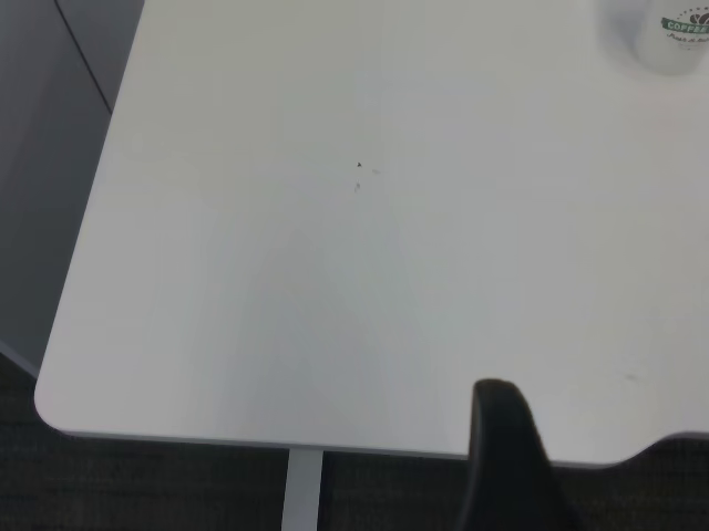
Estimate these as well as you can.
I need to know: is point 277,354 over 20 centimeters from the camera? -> yes
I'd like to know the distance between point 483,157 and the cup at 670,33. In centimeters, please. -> It's about 17 centimeters.
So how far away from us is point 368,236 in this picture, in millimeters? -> The depth is 532 millimeters.
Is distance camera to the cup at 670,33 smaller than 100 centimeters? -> yes
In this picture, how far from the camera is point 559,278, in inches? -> Point 559,278 sits about 20 inches away.
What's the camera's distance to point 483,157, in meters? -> Roughly 0.56 meters from the viewpoint.
